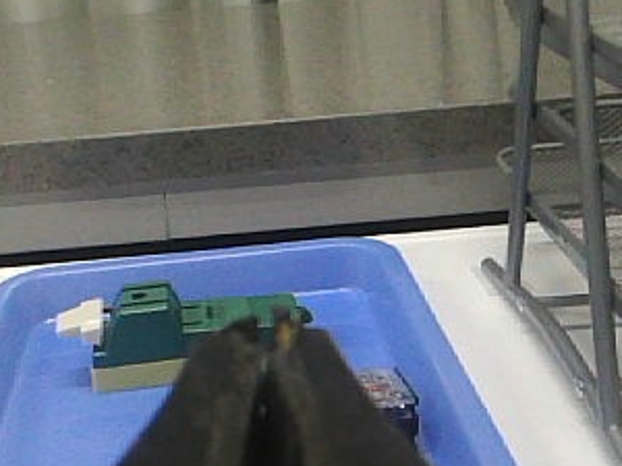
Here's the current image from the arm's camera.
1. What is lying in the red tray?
The tray is blue, not red, and it holds a green and white object and a small dark item.
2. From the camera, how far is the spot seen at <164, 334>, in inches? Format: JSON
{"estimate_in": 21.8}
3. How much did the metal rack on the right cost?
I can't tell the rack's price from the photo.
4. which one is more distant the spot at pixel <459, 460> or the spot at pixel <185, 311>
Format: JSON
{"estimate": "spot at pixel <185, 311>"}
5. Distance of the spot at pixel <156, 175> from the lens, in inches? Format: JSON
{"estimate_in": 28.9}
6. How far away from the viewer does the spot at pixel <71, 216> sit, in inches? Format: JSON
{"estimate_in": 29.2}
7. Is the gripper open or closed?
The gripper looks closed, as its dark fingers appear to meet at the tips.
